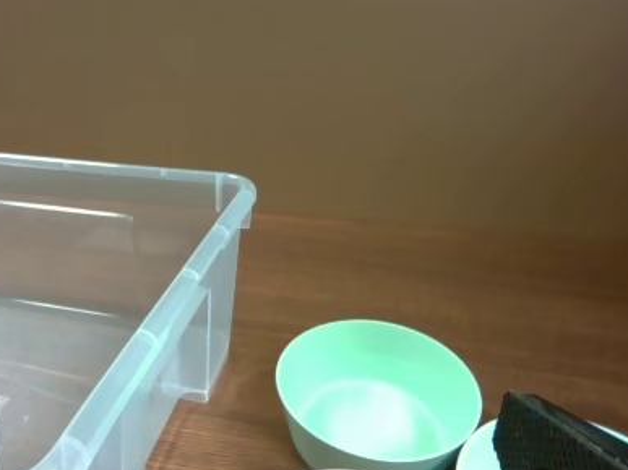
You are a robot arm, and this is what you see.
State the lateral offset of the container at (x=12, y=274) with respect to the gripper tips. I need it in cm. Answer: Left 21.3 centimeters
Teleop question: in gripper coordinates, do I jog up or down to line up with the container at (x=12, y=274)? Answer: Down
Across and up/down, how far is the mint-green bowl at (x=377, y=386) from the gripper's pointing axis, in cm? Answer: Right 8.1 centimeters and down 18.2 centimeters
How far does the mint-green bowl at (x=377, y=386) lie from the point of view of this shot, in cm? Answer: 36.3 centimeters
